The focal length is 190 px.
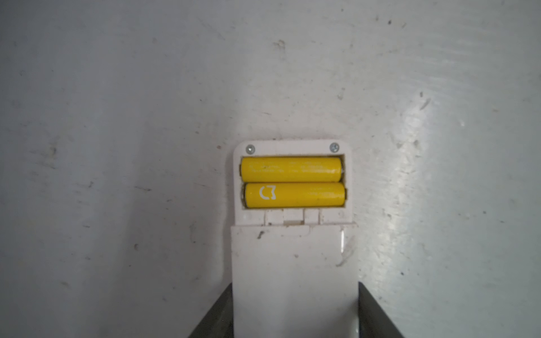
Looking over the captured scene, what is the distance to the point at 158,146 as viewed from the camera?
0.097 meters

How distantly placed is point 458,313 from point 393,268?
39 mm

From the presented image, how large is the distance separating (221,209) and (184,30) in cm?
8.6

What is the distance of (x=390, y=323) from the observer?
2.52 inches

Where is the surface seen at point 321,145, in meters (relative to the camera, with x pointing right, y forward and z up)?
(0.014, 0.083, 0.016)

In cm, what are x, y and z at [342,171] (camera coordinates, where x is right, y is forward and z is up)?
(2.4, 8.4, 0.5)

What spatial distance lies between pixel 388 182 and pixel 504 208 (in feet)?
0.185

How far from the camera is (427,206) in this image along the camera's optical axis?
3.65 inches

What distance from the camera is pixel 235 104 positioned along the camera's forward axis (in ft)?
0.310

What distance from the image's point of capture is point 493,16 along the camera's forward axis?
8.7cm

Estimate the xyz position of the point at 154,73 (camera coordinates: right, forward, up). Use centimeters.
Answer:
(-6.8, 9.6, 5.2)

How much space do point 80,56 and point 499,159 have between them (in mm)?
212

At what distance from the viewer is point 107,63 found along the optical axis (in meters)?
0.097

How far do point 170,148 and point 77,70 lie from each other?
61 mm

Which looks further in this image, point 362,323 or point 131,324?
point 131,324

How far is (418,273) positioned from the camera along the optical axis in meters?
0.095

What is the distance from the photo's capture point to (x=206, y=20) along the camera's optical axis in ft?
0.306

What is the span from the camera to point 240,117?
0.095 metres

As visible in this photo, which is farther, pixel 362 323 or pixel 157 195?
pixel 157 195

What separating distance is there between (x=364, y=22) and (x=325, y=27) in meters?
0.018
